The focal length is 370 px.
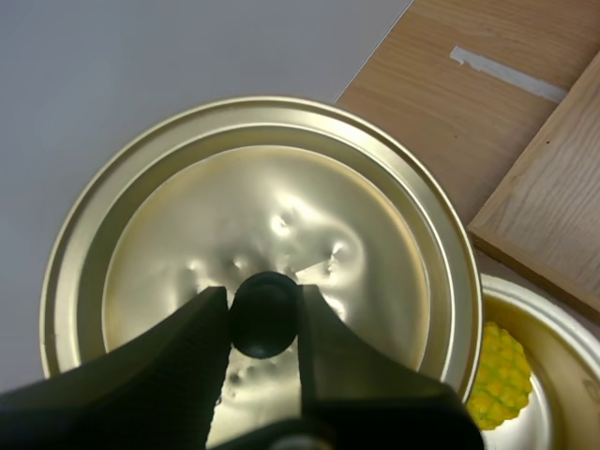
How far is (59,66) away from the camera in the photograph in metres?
0.440

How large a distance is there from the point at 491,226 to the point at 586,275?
0.062m

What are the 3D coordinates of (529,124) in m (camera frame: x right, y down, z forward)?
(0.165, -0.074, 0.268)

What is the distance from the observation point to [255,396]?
0.456 ft

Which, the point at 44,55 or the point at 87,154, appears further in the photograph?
the point at 44,55

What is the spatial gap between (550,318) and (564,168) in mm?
126

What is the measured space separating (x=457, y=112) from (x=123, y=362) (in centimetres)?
28.8

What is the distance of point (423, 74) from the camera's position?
30.2cm

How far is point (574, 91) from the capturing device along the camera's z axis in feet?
0.800

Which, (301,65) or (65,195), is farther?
(65,195)

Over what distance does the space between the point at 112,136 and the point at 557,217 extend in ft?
1.337

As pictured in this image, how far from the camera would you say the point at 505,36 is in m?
0.291

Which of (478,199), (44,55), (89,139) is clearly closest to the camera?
(478,199)

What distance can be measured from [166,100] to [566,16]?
1.184 ft

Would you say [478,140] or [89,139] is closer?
[478,140]

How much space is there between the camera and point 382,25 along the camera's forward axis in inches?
12.55

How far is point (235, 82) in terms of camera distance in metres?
0.355

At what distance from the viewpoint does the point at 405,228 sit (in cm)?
14.8

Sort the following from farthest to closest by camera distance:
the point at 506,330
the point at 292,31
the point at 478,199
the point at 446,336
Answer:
the point at 292,31, the point at 478,199, the point at 506,330, the point at 446,336

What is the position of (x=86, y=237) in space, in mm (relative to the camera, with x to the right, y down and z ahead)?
(-83, 5, 137)

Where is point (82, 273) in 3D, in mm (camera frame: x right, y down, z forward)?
(-85, 19, 137)

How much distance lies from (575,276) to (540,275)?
29 mm

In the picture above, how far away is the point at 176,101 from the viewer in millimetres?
371
